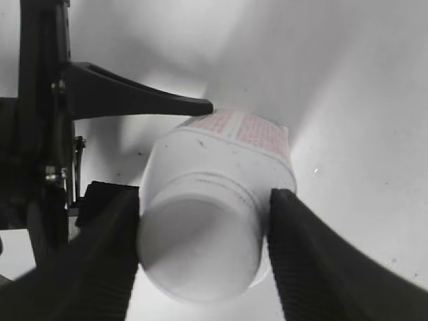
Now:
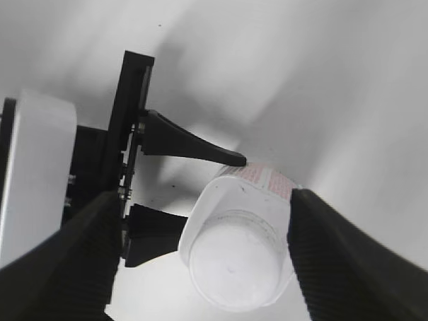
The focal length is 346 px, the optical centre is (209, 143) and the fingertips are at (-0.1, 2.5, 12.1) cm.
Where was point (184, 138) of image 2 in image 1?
[126, 90]
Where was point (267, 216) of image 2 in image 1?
[237, 175]
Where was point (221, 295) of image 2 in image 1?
[184, 288]
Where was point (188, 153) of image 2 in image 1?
[136, 109]
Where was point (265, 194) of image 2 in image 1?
[232, 146]
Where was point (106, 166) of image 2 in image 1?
[24, 143]
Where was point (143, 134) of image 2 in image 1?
[65, 94]
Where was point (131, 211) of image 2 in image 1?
[88, 190]
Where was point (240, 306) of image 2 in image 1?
[209, 299]
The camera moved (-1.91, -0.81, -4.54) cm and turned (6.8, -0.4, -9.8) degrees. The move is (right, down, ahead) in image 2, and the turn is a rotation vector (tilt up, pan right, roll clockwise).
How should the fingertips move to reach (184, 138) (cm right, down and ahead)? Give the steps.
Match in image 1: (126, 90)
Lens distortion: small
With the camera's turn undone = (126, 90) rotated by (-6.8, 0.4, 9.8) degrees = (136, 118)
Disparity in x = 136 − 184 = -48 px
Pixels from centre = 136 − 209 = -73 px
Depth = (focal length × move right − pixels from centre × move ahead) / disparity = (346 × (-1.91) − (-73) × (-4.54)) / (-48) = (-660.86 − 331.42) / (-48) = -992.28 / (-48) = 20.7 cm
Right of the camera = (x − centre x) × depth / focal length = (184 − 209) × 20.7 / 346 = -1.5 cm
Down from the camera = (y − centre y) × depth / focal length = (138 − 143) × 20.7 / 346 = -0.3 cm
From the fingertips = (right, down, depth) − fingertips = (-1.5, -0.3, 20.7) − (-0.1, 2.5, 12.1) = (-1.4, -2.8, 8.6) cm
If I closed now, would that point be between the fingertips? no
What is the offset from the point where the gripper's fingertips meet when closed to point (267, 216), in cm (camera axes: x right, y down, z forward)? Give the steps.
Match in image 1: (237, 175)
Lens distortion: small
With the camera's turn undone = (237, 175) rotated by (-6.8, 0.4, 9.8) degrees = (230, 222)
Disparity in x = 230 − 267 = -37 px
Pixels from centre = 230 − 209 = 21 px
Depth = (focal length × move right − pixels from centre × move ahead) / disparity = (346 × (-1.91) − 21 × (-4.54)) / (-37) = (-660.86 − (-95.34)) / (-37) = -565.52 / (-37) = 15.3 cm
Right of the camera = (x − centre x) × depth / focal length = (267 − 209) × 15.3 / 346 = 2.6 cm
Down from the camera = (y − centre y) × depth / focal length = (216 − 143) × 15.3 / 346 = 3.2 cm
From the fingertips = (right, down, depth) − fingertips = (2.6, 3.2, 15.3) − (-0.1, 2.5, 12.1) = (2.7, 0.7, 3.2) cm
If I closed now, would that point be between the fingertips? no
